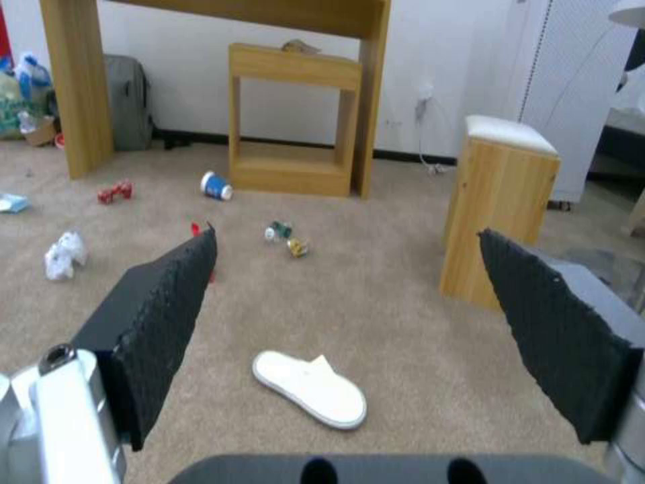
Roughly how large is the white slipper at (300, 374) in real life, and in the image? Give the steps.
Real size ~ 25.5 cm
Edges: (265, 351), (365, 416)
Apparent size = sqrt((365 - 265)**2 + (416 - 351)**2) = 119 px
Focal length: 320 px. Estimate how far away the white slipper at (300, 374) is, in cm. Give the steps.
Distance = focal length * real size / apparent size = 320 * 25.5 / 119 = 68.6 cm
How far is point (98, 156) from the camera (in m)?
1.58
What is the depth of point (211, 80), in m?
1.94
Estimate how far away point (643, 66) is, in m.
2.10
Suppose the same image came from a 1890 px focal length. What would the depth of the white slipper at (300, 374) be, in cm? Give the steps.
Distance = focal length * real size / apparent size = 1890 * 25.5 / 119 = 405.0 cm
